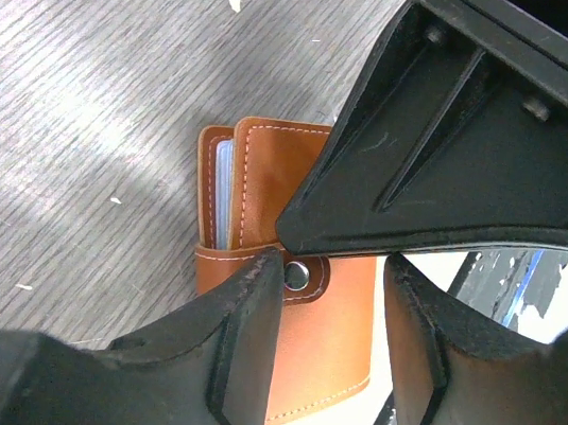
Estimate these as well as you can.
Question: Give the range difference of point (217, 16) relative to point (363, 91). A rough figure will do.
Answer: Around 45 millimeters

Question: Which is the more distant of point (364, 108) and point (469, 12)?
Answer: Point (364, 108)

Question: quick check: point (20, 109) or point (236, 350) closer to cam?
Answer: Point (236, 350)

Question: Give me the range from the camera to point (371, 234). A rough figure will do.
Answer: Around 121 millimeters

